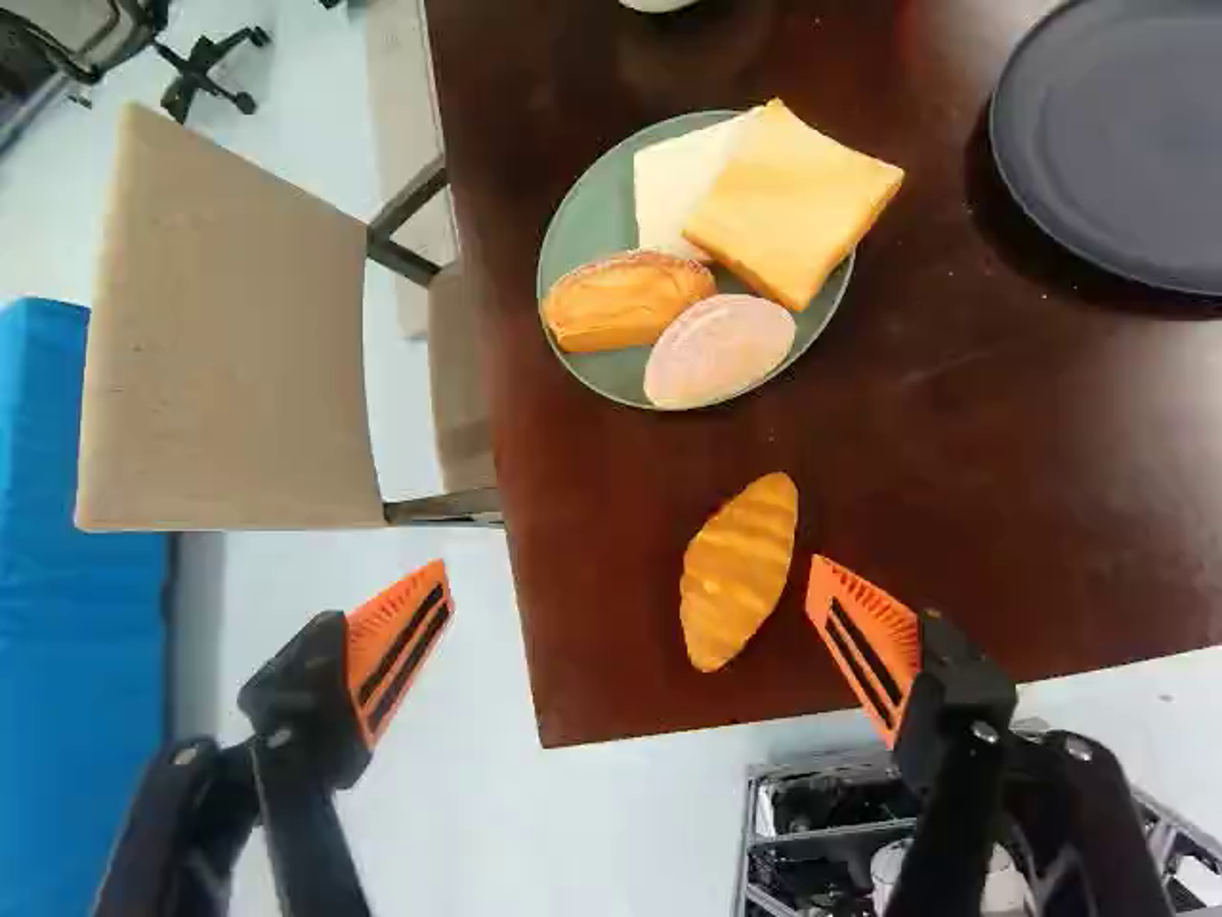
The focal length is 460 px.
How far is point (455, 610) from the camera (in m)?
1.234
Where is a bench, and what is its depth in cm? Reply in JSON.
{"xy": [936, 478], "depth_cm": 30.3}
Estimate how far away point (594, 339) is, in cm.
35.7
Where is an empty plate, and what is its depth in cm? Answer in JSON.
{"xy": [1127, 144], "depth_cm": 28.9}
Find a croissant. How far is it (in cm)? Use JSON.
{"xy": [739, 574], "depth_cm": 29.2}
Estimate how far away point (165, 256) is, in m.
0.422
